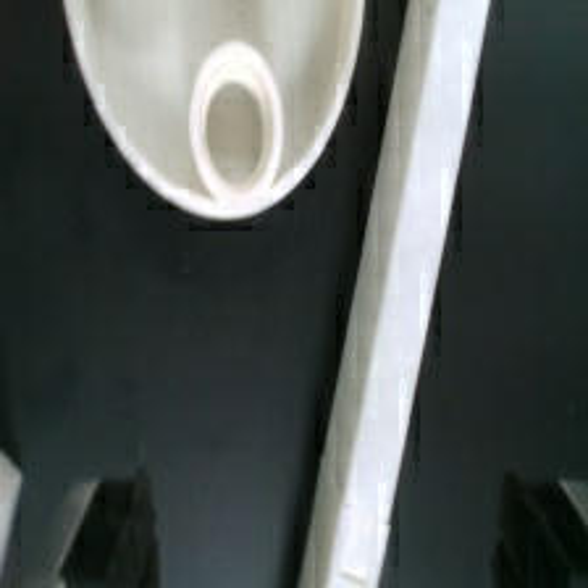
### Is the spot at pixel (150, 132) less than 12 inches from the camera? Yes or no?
yes

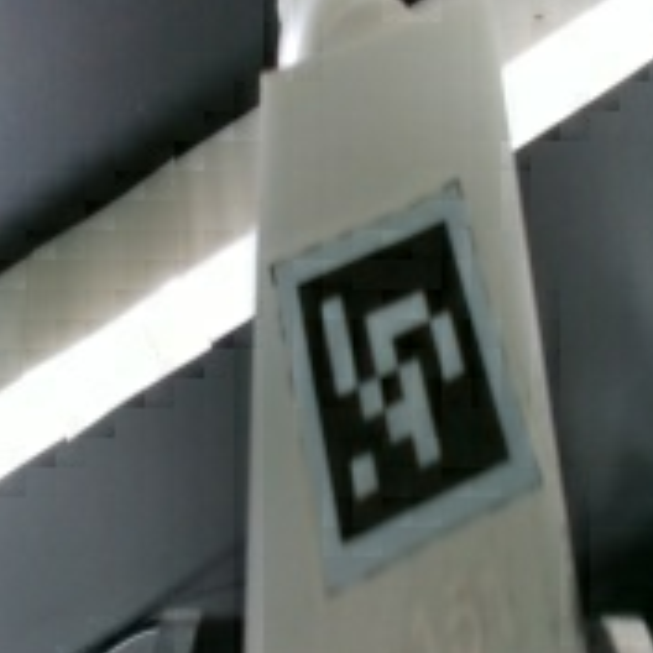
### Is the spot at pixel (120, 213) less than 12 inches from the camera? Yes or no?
yes

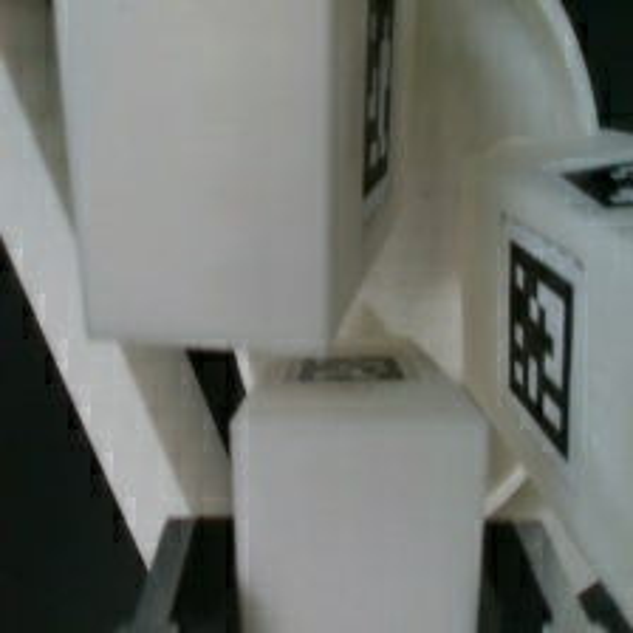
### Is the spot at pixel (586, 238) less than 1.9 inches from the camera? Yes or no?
no

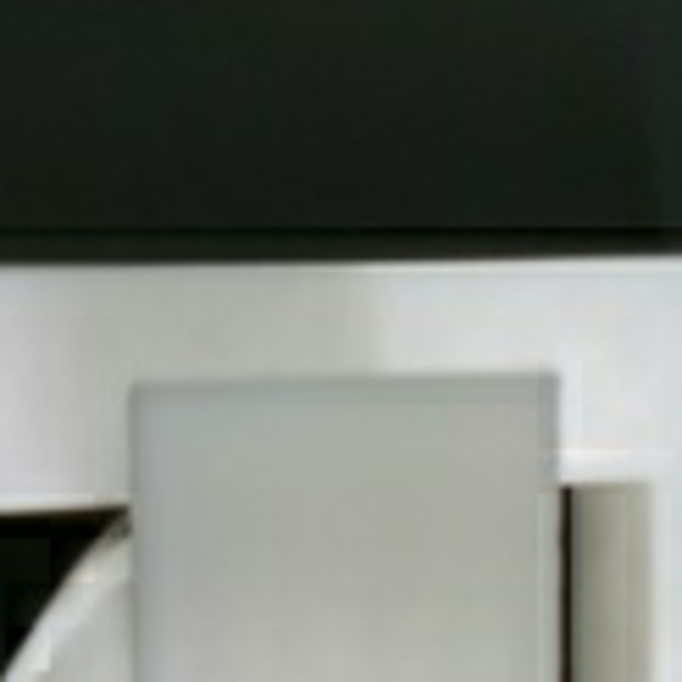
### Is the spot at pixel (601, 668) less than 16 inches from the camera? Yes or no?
yes

